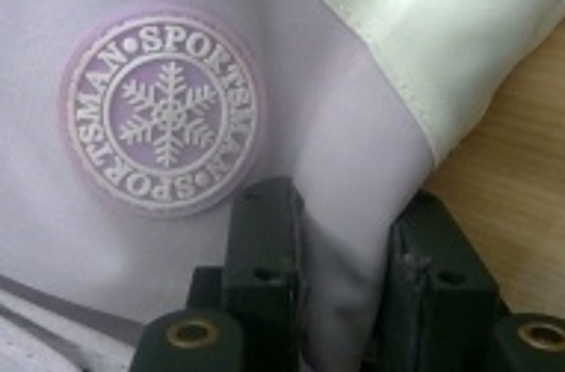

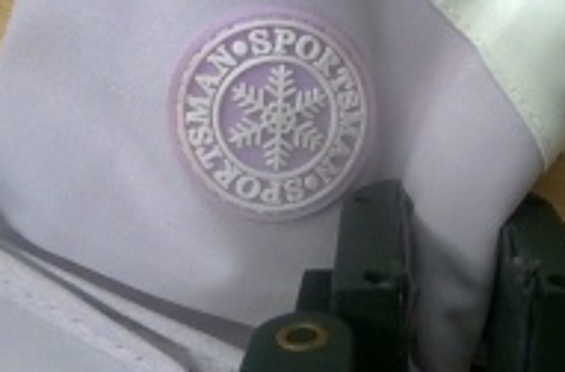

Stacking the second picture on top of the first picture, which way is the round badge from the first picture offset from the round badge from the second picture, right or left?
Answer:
left
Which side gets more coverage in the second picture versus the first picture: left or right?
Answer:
left
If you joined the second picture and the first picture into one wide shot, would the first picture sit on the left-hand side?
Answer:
no
